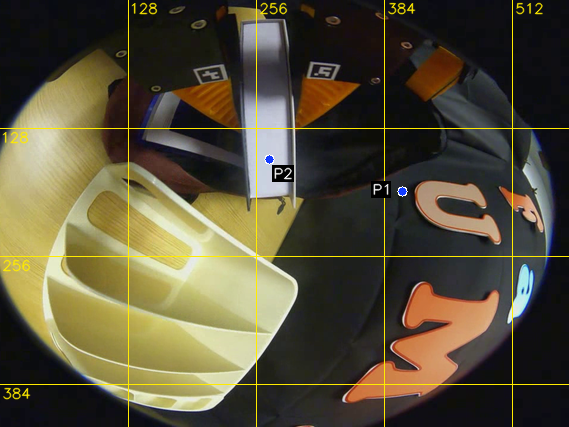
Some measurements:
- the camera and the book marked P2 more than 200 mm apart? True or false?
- false
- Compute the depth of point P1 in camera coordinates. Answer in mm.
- approximately 489 mm
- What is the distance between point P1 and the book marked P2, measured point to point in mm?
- approximately 513 mm
